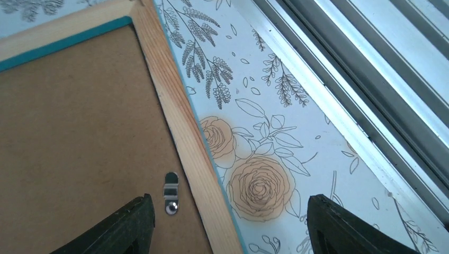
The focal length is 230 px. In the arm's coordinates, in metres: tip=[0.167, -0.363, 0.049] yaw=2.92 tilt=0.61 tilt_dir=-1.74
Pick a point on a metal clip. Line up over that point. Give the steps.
Metal clip: pixel (172, 182)
Going straight down, the gripper lands at: (233, 196)
Error right in the picture ≈ -0.035 m
Error up in the picture ≈ 0.009 m
Picture right, in the arm's axes = (cos(yaw), sin(yaw)) = (cos(2.92), sin(2.92)) = (-0.976, 0.220)
Picture up, in the arm's axes = (-sin(yaw), cos(yaw)) = (-0.220, -0.976)
Move = error right × picture right + error up × picture up = -0.035 × (-0.976, 0.220) + 0.009 × (-0.220, -0.976) = (0.032, -0.016) m
New position = tip + move = (0.167, -0.363) + (0.032, -0.016) = (0.199, -0.379) m
Distance to move = √(0.032² + (-0.016)²) = 0.036 m
Lined up to begin with (within 0.02 m)? 0.036 ≥ 0.02, so no
